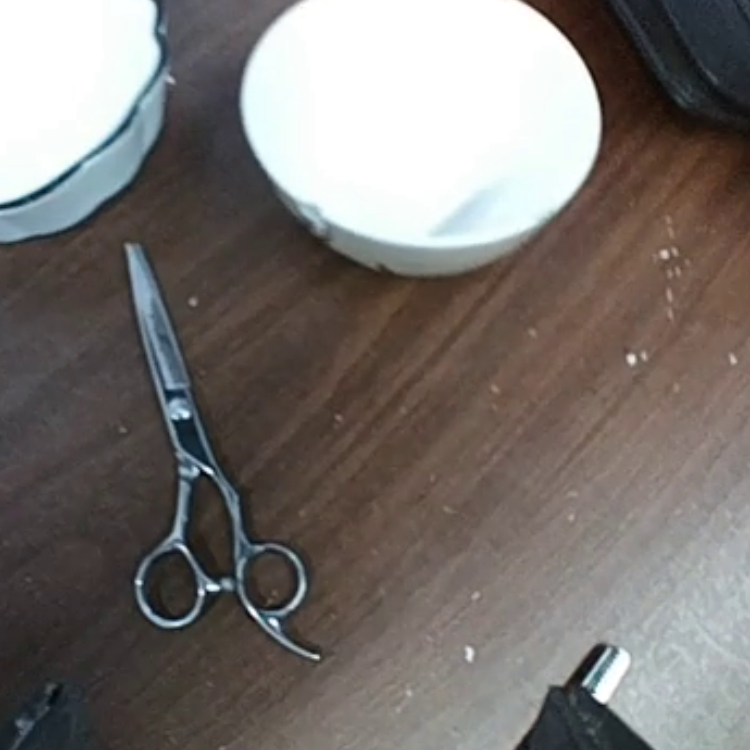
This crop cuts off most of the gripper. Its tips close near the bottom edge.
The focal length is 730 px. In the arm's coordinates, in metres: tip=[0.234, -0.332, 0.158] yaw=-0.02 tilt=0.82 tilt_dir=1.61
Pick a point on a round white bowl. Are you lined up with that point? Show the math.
Round white bowl: pixel (422, 111)
Where the gripper would land, going straight down: (337, 677)
Offset right in the picture: about 0.036 m
Offset up in the picture: about 0.210 m
Picture right, in the arm's axes = (cos(yaw), sin(yaw)) = (cos(-0.02), sin(-0.02)) = (1.000, -0.020)
Picture up, in the arm's axes = (-sin(yaw), cos(yaw)) = (0.020, 1.000)
Move = offset right * picture right + offset up * picture up = 0.036 * (1.000, -0.020) + 0.210 * (0.020, 1.000) = (0.040, 0.209) m
Target = tip + move = (0.234, -0.332) + (0.040, 0.209) = (0.274, -0.123) m
Distance to move = sqrt(0.040^2 + 0.209^2) = 0.213 m
Lined up (within 0.02 m)? 0.213 >= 0.02, so no
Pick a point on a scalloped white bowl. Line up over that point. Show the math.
Scalloped white bowl: pixel (20, 98)
Where the gripper would land, going straight down: (337, 677)
Offset right in the picture: about -0.142 m
Offset up in the picture: about 0.235 m
Picture right, in the arm's axes = (cos(yaw), sin(yaw)) = (cos(-0.02), sin(-0.02)) = (1.000, -0.020)
Picture up, in the arm's axes = (-sin(yaw), cos(yaw)) = (0.020, 1.000)
Move = offset right * picture right + offset up * picture up = -0.142 * (1.000, -0.020) + 0.235 * (0.020, 1.000) = (-0.137, 0.238) m
Target = tip + move = (0.234, -0.332) + (-0.137, 0.238) = (0.097, -0.094) m
Distance to move = sqrt((-0.137)^2 + 0.238^2) = 0.275 m
Lined up before the move (within 0.02 m)? 0.275 >= 0.02, so no
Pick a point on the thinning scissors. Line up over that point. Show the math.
Thinning scissors: pixel (194, 457)
Where the gripper would land, going straight down: (337, 677)
Offset right in the picture: about -0.051 m
Offset up in the picture: about 0.075 m
Picture right, in the arm's axes = (cos(yaw), sin(yaw)) = (cos(-0.02), sin(-0.02)) = (1.000, -0.020)
Picture up, in the arm's axes = (-sin(yaw), cos(yaw)) = (0.020, 1.000)
Move = offset right * picture right + offset up * picture up = -0.051 * (1.000, -0.020) + 0.075 * (0.020, 1.000) = (-0.049, 0.076) m
Target = tip + move = (0.234, -0.332) + (-0.049, 0.076) = (0.185, -0.256) m
Distance to move = sqrt((-0.049)^2 + 0.076^2) = 0.090 m
Lined up before the move (within 0.02 m)? 0.090 >= 0.02, so no
